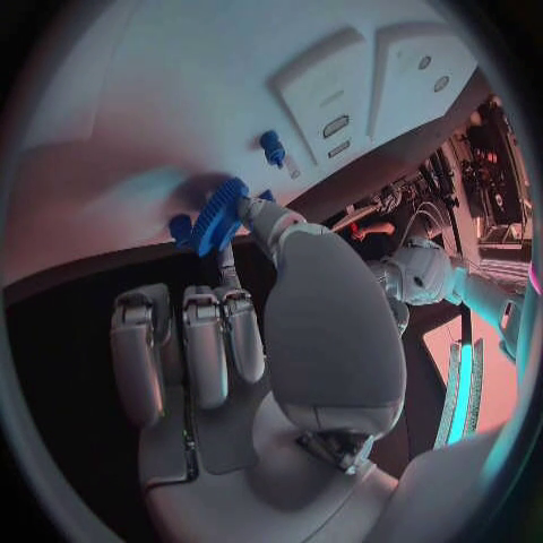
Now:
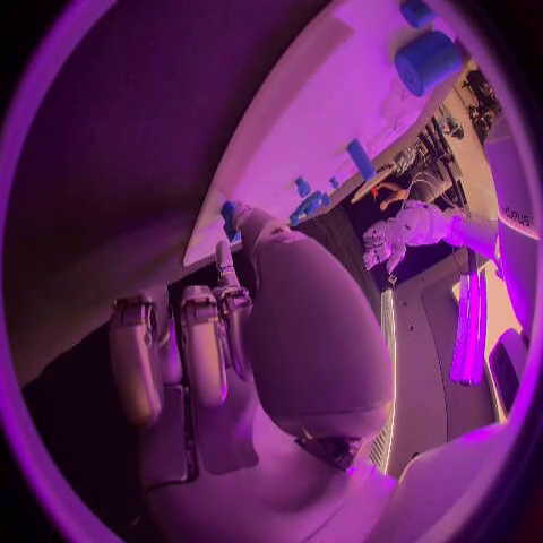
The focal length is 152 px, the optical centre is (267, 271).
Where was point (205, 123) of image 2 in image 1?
out of view
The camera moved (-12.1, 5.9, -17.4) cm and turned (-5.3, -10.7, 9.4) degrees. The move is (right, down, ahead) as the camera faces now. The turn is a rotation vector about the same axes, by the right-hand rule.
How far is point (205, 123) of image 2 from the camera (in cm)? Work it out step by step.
In image 1: out of view, so can't triangulate
Depth by eye ≈ 6.1 cm
